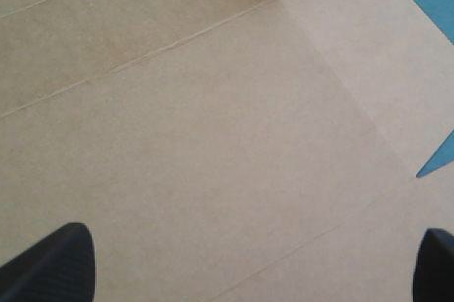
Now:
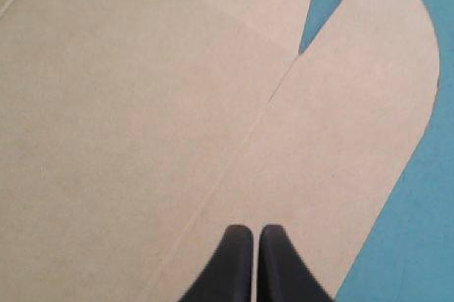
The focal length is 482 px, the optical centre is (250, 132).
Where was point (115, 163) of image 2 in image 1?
[137, 177]
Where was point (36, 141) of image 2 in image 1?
[66, 160]
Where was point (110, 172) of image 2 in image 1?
[131, 185]
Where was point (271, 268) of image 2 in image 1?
on the gripper
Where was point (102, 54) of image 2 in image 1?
[126, 85]
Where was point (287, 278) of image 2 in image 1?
on the gripper
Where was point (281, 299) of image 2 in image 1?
on the gripper
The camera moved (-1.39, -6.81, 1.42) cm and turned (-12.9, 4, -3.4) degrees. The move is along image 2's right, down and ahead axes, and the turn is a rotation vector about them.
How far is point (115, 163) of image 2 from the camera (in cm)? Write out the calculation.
Same point in image 1: (137, 177)
Lens distortion: small
Without the rotation = (137, 177) rotated by (12.9, -4, 3.4) degrees = (101, 60)
Parallax in y = 60 − 163 = -103 px
Pixels from centre = 60 − 132 = -72 px
Depth = (focal length × move down − pixels from centre × move ahead) / parallax = (482 × (-6.81) − (-72) × 1.42) / (-103) = (-3282.42 − (-102.24)) / (-103) = -3180.18 / (-103) = 30.9 cm
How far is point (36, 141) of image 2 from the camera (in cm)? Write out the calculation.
Same point in image 1: (66, 160)
Lens distortion: small
Without the rotation = (66, 160) rotated by (12.9, -4, 3.4) degrees = (25, 37)
Parallax in y = 37 − 141 = -104 px
Pixels from centre = 37 − 132 = -95 px
Depth = (focal length × move down − pixels from centre × move ahead) / parallax = (482 × (-6.81) − (-95) × 1.42) / (-104) = (-3282.42 − (-134.9)) / (-104) = -3147.52 / (-104) = 30.3 cm
